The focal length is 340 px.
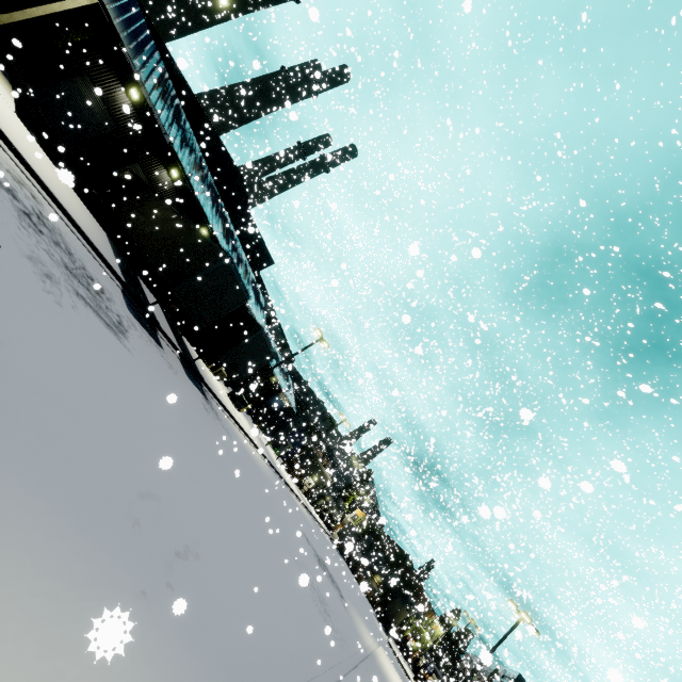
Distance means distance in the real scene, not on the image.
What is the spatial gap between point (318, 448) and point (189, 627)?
60612 mm

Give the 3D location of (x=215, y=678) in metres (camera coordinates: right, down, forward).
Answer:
(-1.76, 4.75, 4.80)

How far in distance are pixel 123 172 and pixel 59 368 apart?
77.3 ft

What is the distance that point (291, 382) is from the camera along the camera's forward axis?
58438mm

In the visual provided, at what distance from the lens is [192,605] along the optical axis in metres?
5.33

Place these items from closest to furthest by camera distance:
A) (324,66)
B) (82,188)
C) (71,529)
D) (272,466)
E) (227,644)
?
(71,529), (227,644), (324,66), (82,188), (272,466)

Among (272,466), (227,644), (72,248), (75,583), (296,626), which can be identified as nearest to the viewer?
(75,583)

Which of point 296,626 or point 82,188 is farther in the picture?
point 82,188

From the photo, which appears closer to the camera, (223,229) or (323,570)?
(323,570)

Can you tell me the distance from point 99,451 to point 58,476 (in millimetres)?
1309

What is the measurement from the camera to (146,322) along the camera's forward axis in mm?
15688

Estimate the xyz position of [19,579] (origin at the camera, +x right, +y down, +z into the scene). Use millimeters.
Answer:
(-2782, 2063, 2953)

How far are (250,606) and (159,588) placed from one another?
370cm

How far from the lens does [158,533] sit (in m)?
5.63

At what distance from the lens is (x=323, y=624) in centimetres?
1342

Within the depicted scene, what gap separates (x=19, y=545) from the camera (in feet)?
10.4

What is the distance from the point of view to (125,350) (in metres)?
9.98

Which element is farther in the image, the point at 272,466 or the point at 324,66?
the point at 272,466

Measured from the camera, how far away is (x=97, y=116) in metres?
21.5

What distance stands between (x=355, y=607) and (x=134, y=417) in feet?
101

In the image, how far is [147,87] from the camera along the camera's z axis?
1764 cm

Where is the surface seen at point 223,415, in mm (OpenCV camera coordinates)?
(-7548, 4748, 21859)

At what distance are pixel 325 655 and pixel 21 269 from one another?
44.7ft
